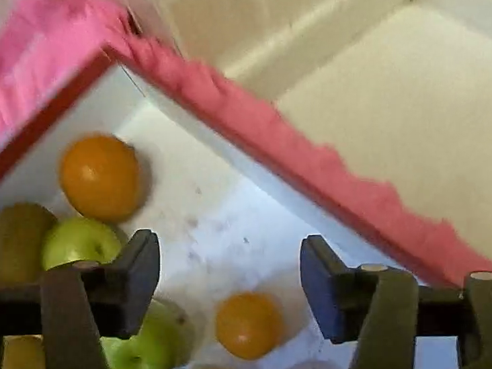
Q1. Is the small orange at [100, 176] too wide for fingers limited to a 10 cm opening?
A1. No

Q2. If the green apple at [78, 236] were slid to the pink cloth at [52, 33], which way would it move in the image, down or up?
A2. up

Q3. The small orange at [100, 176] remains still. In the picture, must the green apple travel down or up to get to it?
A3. up

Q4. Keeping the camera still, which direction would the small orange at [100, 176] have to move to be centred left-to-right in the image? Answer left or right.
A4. right

